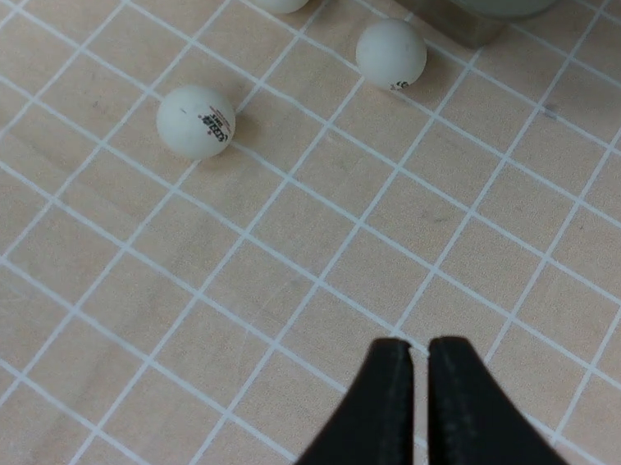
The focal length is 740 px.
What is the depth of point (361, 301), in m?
0.391
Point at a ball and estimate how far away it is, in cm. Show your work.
Location: (197, 113)
Opposite edges: (158, 112), (233, 132)
Size in the image = sqrt((233 - 158)^2 + (132 - 112)^2) = 78 px
Actual size ≈ 3.9 cm
Distance from the camera = focal length * actual size / size in the image = 740 * 3.9 / 78 = 37.0 cm
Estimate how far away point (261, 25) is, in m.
0.443
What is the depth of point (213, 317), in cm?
38.3
